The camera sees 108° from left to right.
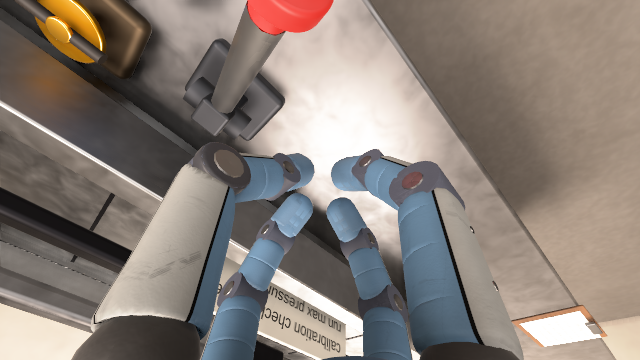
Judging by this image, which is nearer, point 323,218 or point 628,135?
point 323,218

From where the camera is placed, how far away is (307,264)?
1.897 ft

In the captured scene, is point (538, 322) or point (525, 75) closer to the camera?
point (538, 322)

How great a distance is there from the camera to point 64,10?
35.8 centimetres

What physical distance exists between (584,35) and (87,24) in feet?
5.75

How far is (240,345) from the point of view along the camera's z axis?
0.09 meters

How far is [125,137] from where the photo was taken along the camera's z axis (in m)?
0.42

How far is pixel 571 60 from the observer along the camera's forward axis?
44.44 inches

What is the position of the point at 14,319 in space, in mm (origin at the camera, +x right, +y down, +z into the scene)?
(-2960, 1352, 2294)

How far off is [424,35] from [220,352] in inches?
54.40

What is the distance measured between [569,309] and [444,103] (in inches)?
40.26

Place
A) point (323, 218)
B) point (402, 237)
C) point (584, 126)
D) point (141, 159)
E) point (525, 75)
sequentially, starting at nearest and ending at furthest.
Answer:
point (402, 237) → point (141, 159) → point (323, 218) → point (525, 75) → point (584, 126)

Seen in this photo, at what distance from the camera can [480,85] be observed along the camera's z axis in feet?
4.04

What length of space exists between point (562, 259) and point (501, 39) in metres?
1.99

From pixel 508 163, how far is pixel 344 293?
147.6 centimetres

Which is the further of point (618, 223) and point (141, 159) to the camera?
point (618, 223)

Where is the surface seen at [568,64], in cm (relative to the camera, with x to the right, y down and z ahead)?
(119.6, -55.6, 114.0)

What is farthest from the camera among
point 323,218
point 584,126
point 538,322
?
point 584,126

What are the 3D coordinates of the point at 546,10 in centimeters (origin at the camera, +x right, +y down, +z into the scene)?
(98.2, -73.5, 102.6)

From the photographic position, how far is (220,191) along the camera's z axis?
0.214ft

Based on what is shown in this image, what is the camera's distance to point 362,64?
0.44 meters

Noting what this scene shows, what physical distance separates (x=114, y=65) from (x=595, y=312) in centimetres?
411.3

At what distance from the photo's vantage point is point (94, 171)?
379 millimetres
